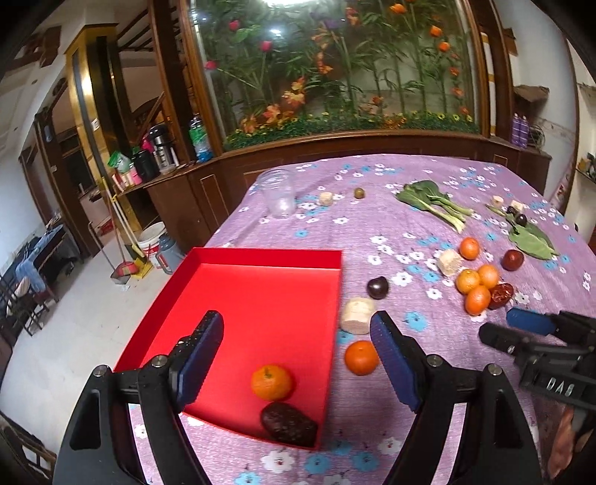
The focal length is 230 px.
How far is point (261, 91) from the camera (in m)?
1.132
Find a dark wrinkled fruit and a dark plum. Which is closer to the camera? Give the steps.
Dark wrinkled fruit: pixel (289, 424), depth ≈ 14.1 cm
Dark plum: pixel (377, 287), depth ≈ 25.3 cm
Comparison: 14.1 < 25.3
Closer to the camera: dark wrinkled fruit
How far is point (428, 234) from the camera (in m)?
0.333
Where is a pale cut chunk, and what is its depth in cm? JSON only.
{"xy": [357, 315], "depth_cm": 21.6}
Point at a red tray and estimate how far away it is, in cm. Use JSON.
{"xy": [261, 295], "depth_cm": 29.2}
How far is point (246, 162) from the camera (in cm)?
136.0
